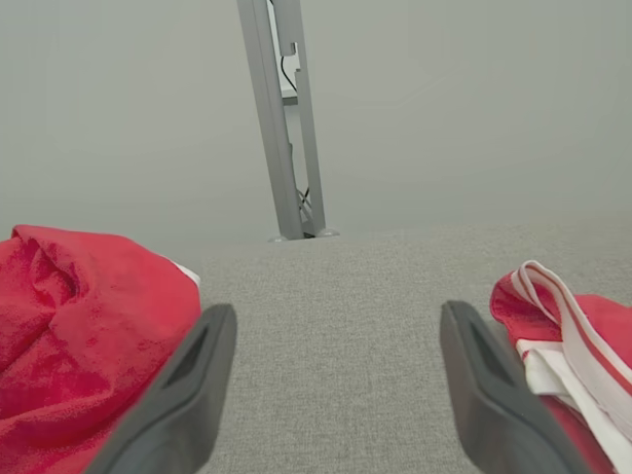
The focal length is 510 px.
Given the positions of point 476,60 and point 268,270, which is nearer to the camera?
point 268,270

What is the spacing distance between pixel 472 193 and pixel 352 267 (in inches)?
16.46

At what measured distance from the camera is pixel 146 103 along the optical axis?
0.685m

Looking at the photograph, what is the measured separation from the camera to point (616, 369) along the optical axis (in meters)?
0.192

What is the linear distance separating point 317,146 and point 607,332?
1.743 feet

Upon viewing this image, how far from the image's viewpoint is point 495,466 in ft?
0.240

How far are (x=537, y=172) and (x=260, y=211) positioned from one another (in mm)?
405

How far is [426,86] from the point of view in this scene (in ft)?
2.234

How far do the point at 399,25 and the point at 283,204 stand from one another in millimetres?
285

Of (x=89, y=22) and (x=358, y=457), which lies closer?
(x=358, y=457)

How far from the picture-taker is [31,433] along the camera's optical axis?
21.5cm

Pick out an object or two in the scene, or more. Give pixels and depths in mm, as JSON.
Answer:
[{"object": "crumpled garment", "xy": [14, 345], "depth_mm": 246}]

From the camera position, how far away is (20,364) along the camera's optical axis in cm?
24.0

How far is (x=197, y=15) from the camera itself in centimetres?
64.4

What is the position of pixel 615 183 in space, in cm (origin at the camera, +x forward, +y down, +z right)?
(72.8, -7.8, 43.6)

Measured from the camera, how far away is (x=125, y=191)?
28.88 inches

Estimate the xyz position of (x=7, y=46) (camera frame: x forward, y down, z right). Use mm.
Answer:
(654, -236, -384)

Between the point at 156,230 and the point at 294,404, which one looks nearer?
the point at 294,404
